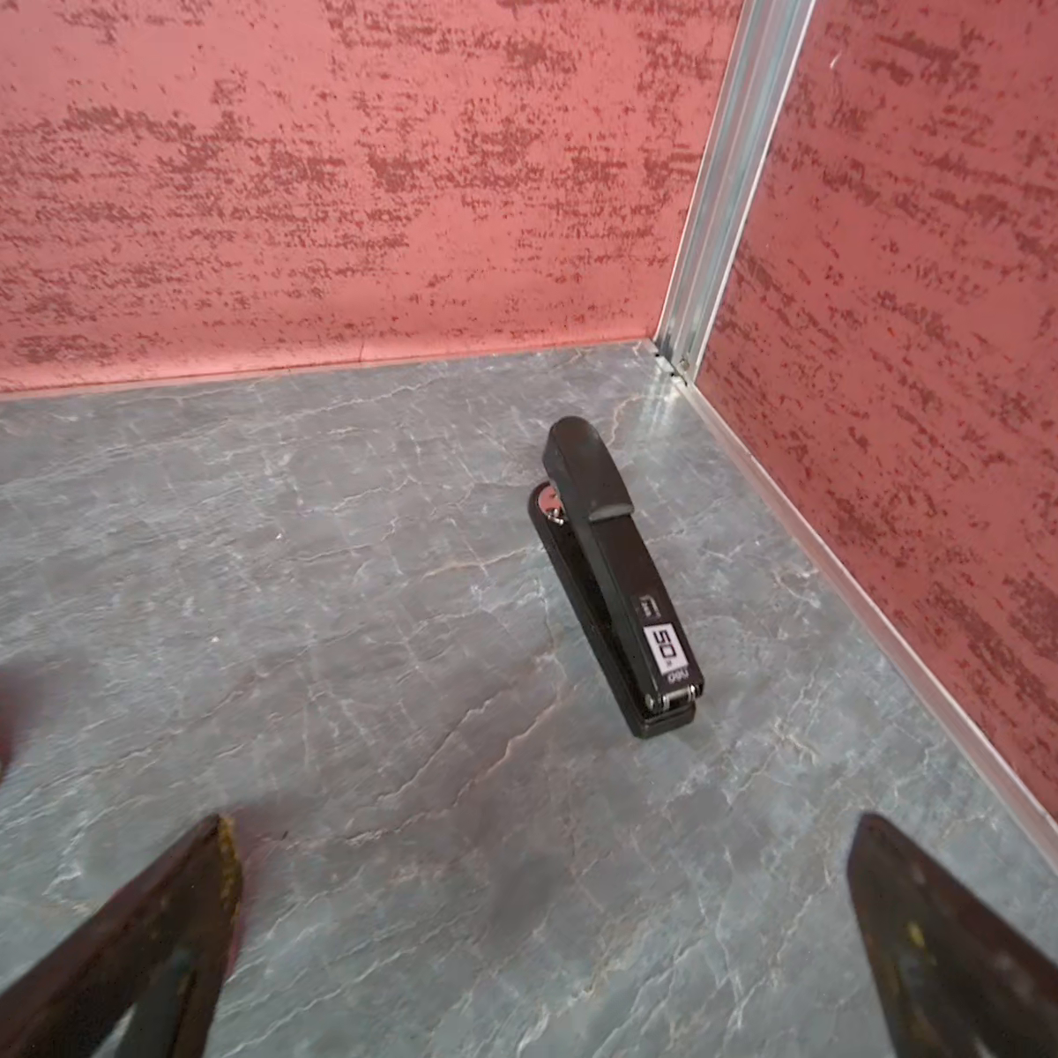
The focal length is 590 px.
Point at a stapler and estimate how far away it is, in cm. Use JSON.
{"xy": [617, 587], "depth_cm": 26.8}
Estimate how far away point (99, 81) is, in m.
0.306
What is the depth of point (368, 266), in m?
0.412
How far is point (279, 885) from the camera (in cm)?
21.4
